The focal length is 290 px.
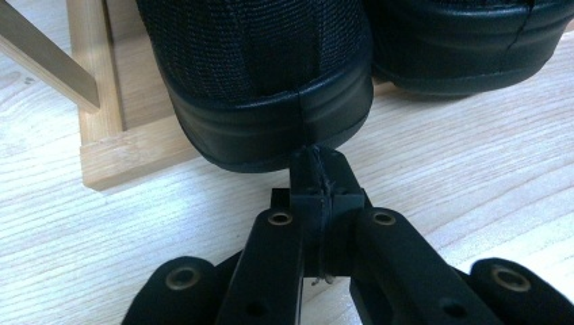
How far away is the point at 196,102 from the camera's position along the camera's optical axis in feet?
0.294

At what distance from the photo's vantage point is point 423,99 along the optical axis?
14.6 cm

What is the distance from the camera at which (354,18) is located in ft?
0.271

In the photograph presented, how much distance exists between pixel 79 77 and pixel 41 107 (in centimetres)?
4.3

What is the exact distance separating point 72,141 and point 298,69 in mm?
132

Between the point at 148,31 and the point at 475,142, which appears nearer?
the point at 148,31

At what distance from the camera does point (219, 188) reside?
13.6cm

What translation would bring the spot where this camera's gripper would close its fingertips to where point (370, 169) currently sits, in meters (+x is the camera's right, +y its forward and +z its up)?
(0.029, 0.022, 0.004)

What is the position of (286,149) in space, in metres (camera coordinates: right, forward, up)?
(0.000, 0.089, 0.004)

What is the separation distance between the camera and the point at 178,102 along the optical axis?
3.84 inches

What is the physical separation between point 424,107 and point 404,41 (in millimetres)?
44

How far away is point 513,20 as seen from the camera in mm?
96

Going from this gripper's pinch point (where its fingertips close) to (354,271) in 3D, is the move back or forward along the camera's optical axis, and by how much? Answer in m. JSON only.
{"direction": "back", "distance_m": 0.031}

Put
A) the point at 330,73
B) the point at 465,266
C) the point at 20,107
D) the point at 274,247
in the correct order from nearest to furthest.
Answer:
the point at 274,247 < the point at 330,73 < the point at 465,266 < the point at 20,107

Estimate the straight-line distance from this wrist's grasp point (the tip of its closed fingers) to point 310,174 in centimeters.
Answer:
2.7

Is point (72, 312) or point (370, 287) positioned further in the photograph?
point (72, 312)

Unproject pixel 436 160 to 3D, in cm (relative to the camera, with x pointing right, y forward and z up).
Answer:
(6.9, 13.5, 0.1)

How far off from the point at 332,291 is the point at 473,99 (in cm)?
11.4

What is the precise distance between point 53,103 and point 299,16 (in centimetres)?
15.5

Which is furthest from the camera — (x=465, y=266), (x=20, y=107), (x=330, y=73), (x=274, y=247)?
(x=20, y=107)

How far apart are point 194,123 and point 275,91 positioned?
0.112 ft

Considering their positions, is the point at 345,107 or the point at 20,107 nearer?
the point at 345,107

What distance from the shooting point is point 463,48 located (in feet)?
0.345

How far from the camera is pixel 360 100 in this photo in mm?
104

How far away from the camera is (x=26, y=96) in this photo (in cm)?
15.9

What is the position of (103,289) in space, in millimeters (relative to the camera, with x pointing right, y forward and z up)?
(-78, 125, -54)

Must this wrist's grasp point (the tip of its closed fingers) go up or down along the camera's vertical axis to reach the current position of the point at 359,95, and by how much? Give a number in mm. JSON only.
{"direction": "up", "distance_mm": 31}
